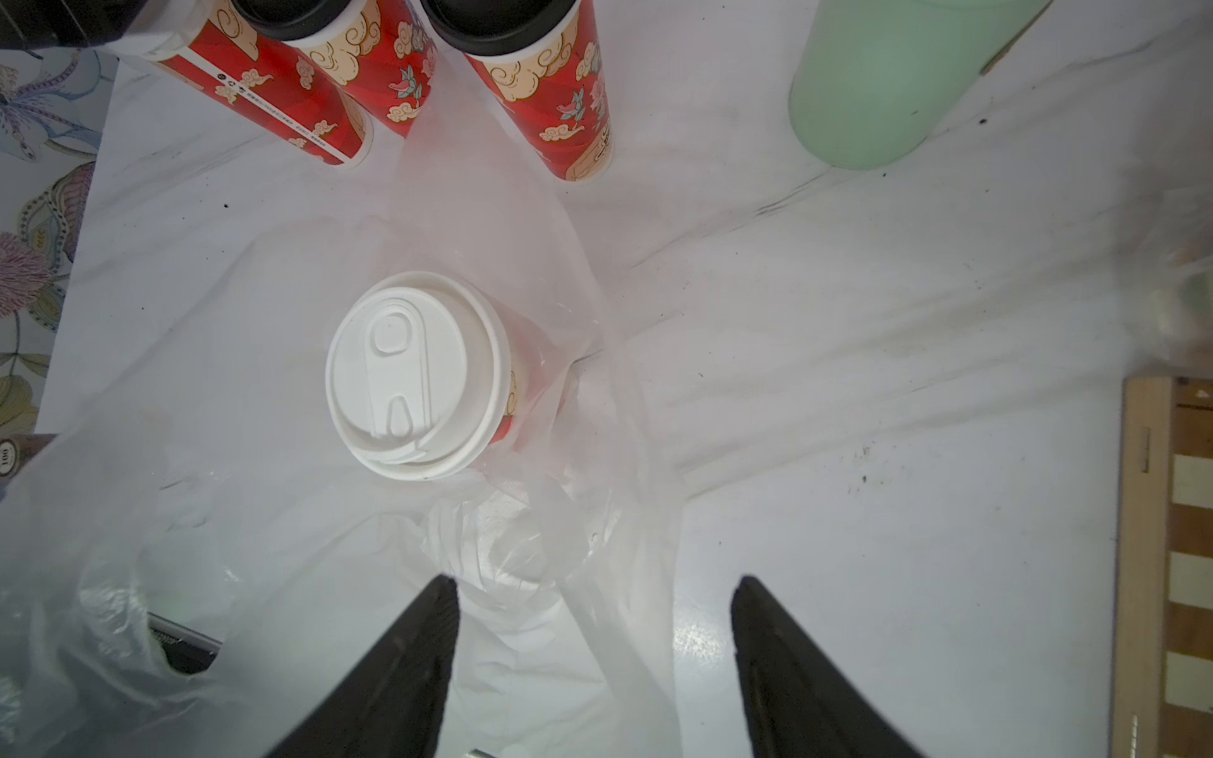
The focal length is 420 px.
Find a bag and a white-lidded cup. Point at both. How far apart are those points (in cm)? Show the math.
Bag: at (204, 509), depth ≈ 41.8 cm
White-lidded cup: at (423, 380), depth ≈ 17.8 cm
Offset in the image plane ≈ 33.8 cm
Depth offset = 41.8 − 17.8 = 24.0 cm
Straight-line distance = √(offset in the image plane² + depth offset²) = √(33.8² + 24.0²) = 41.5 cm
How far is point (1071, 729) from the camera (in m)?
0.264
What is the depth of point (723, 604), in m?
0.312
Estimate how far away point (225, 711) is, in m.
0.392
